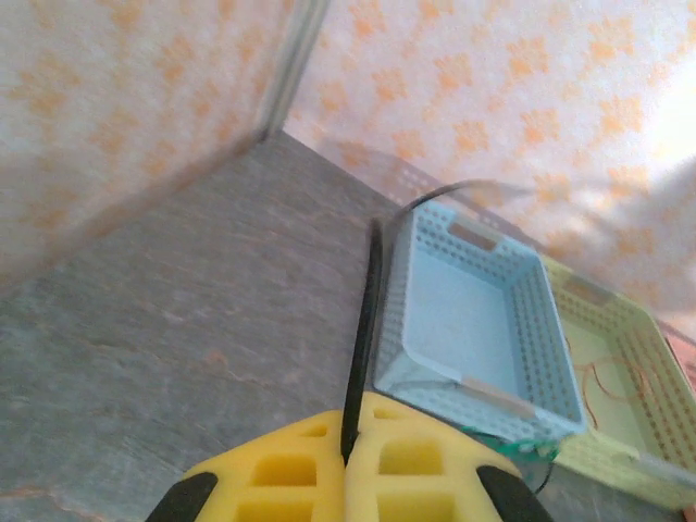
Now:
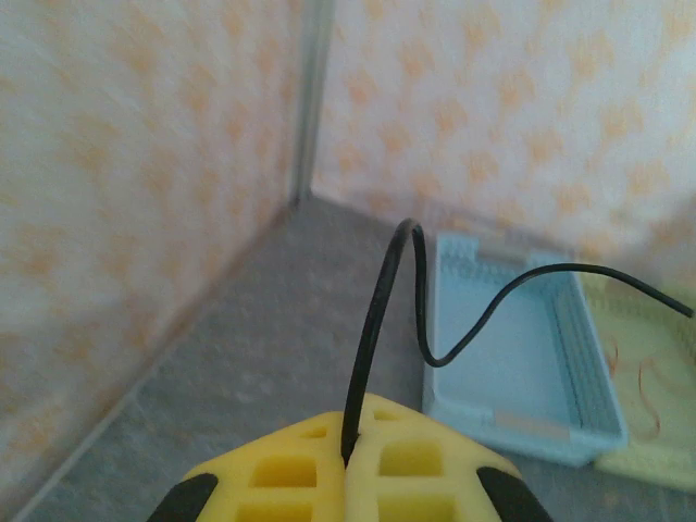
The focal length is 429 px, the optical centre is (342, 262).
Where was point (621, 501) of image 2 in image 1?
[560, 492]
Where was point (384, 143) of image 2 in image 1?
[377, 89]
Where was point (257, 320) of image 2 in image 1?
[202, 238]
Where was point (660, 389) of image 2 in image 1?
[598, 392]
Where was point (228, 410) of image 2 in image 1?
[151, 327]
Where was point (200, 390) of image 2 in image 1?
[118, 299]
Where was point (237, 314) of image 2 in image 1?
[179, 227]
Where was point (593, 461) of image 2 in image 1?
[538, 449]
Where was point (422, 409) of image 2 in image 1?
[375, 369]
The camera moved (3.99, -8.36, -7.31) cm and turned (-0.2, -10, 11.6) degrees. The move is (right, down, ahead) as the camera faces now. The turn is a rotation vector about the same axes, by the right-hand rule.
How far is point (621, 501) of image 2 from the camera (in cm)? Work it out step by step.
Same point in image 1: (560, 492)
Lens distortion: small
Without the rotation = (560, 492) rotated by (0.2, 10, -11.6) degrees = (713, 456)
Parallax in x = 713 - 621 = 92 px
Pixels from centre = 713 - 342 = 371 px
Depth = (focal length * move right - pixels from centre * move ahead) / parallax = (429 * 3.99 - 371 * (-7.31)) / 92 = (1711.71 - (-2712.01)) / 92 = 4423.72 / 92 = 48.1 cm
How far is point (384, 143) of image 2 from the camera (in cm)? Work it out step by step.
Same point in image 1: (377, 89)
Lens distortion: small
Without the rotation = (377, 89) rotated by (0.2, 10, -11.6) degrees = (417, 72)
Parallax in y = 72 - 143 = -71 px
Pixels from centre = 72 - 262 = -190 px
Depth = (focal length * move down - pixels from centre * move ahead) / parallax = (429 * (-8.36) - (-190) * (-7.31)) / (-71) = (-3586.44 - 1388.9) / (-71) = -4975.34 / (-71) = 70.1 cm
